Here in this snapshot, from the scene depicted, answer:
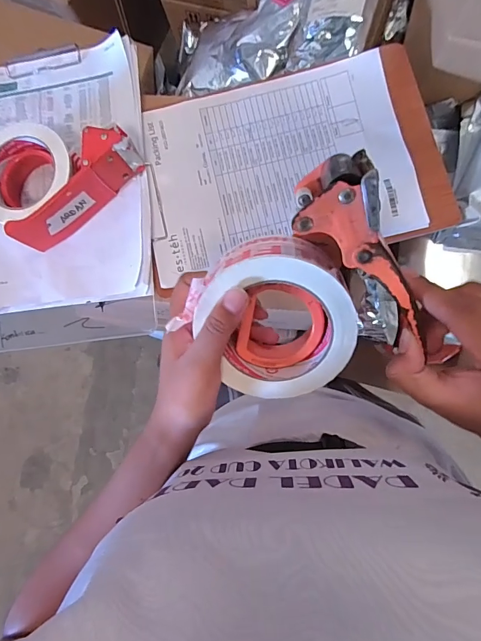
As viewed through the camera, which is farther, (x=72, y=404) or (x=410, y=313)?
(x=72, y=404)

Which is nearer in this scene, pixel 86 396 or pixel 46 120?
pixel 46 120

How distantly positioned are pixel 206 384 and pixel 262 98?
360 mm

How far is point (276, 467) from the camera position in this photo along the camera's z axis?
245 millimetres

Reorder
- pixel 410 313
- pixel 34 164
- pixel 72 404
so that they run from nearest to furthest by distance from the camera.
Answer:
1. pixel 410 313
2. pixel 34 164
3. pixel 72 404

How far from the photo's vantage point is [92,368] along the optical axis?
1445mm

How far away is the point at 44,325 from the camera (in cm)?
48.9

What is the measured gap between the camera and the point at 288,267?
0.244 metres

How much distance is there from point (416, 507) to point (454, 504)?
20 mm

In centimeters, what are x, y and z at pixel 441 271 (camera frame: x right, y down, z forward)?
(36.2, -8.7, 71.3)

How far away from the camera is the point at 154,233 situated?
43.9 cm

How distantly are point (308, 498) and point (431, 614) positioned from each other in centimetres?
6.9

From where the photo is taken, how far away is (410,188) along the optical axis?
0.429m

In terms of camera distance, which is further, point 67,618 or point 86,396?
point 86,396

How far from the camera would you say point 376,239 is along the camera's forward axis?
0.220 meters

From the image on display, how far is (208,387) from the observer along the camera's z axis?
0.263m

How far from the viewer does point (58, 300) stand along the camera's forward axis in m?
0.440

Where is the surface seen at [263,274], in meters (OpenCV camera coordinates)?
(0.015, -0.029, 0.246)

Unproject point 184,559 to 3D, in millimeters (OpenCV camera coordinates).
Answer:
(-26, 110, 173)

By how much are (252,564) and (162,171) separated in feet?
1.345

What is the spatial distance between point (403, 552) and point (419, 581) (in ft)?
0.038

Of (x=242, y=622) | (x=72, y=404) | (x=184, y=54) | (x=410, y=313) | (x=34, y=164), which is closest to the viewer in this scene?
(x=242, y=622)

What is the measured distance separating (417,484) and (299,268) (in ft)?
0.464
